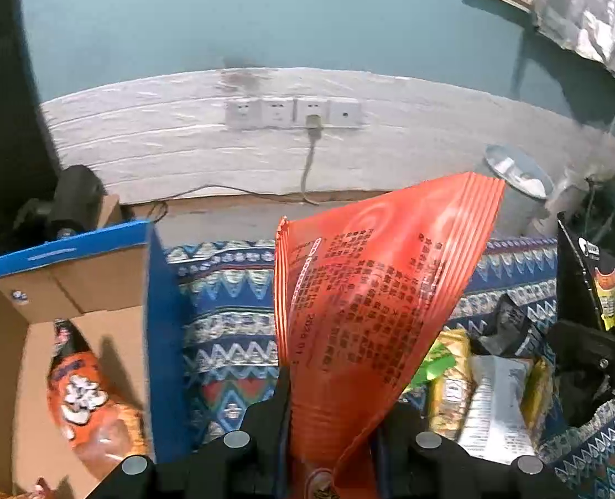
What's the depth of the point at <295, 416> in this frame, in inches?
about 3.3 in
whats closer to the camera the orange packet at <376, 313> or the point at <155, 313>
the orange packet at <376, 313>
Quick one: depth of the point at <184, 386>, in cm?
about 26.9 cm
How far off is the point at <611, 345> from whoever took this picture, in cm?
about 10.1 cm
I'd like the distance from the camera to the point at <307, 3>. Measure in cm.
about 59.2 cm
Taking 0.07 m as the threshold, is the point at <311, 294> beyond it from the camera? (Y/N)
Y
